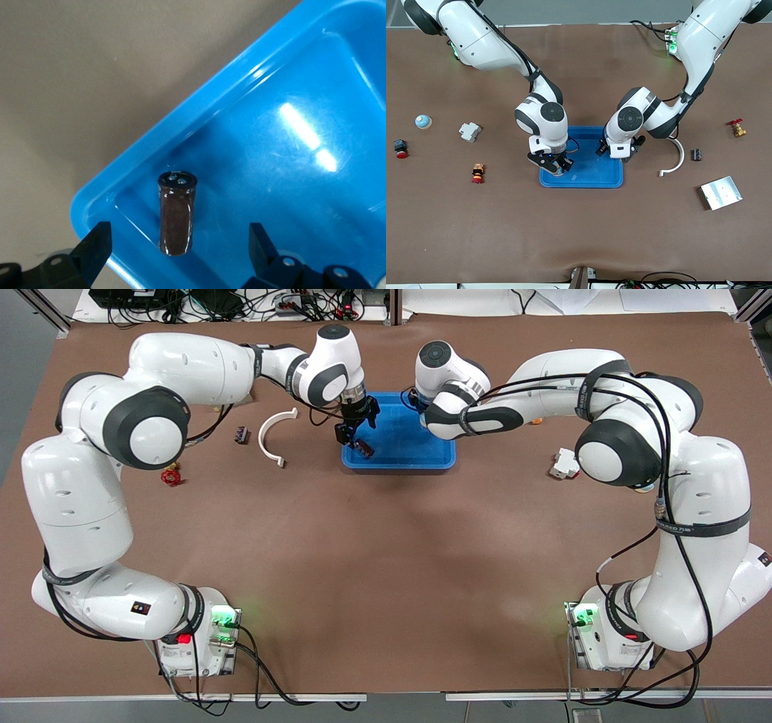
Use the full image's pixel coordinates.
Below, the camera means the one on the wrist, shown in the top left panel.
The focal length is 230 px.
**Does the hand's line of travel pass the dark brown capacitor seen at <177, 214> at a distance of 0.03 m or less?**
Yes

